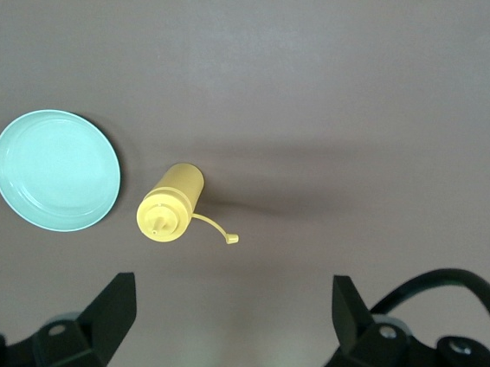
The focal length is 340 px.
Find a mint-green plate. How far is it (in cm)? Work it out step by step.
Pixel: (55, 165)
Opposite edges: (56, 110), (56, 230)
Apparent span = 230 − 110 = 120 px
True span ≈ 20.0 cm
Depth = focal length × true span ÷ apparent span = 340 × 20.0 ÷ 120 = 56.7 cm
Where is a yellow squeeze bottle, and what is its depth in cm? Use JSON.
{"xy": [165, 213], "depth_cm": 39.0}
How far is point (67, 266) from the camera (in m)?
0.588
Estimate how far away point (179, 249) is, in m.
0.583
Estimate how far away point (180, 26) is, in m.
0.504
